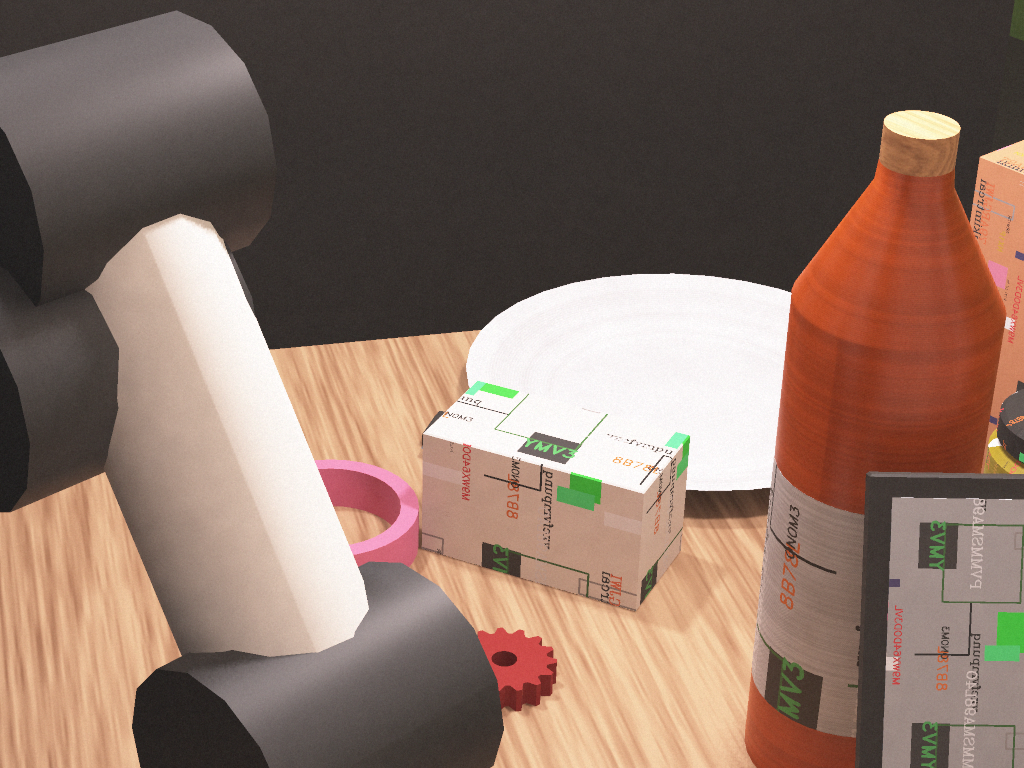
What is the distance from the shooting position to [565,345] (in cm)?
130.5

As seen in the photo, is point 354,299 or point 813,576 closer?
point 813,576

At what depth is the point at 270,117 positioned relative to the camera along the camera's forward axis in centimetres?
154.3

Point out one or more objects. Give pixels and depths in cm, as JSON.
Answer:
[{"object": "bottle", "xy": [859, 411], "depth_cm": 85.1}]

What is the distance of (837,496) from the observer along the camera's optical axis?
0.87m

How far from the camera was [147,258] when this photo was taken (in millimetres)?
643

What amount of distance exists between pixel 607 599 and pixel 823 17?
2.273ft

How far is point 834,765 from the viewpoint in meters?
0.94

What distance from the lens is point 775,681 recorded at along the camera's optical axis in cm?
93.7

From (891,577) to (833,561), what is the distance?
67 mm

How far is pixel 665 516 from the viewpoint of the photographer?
1081mm

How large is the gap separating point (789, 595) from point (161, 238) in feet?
1.23

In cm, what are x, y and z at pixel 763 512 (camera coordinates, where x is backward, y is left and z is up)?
(-115.9, -13.8, -7.1)

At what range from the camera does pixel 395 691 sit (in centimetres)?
65.5

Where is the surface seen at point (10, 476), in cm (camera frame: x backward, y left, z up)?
(-64.4, 15.3, -2.8)

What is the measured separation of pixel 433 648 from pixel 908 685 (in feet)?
0.80

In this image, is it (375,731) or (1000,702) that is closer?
(375,731)
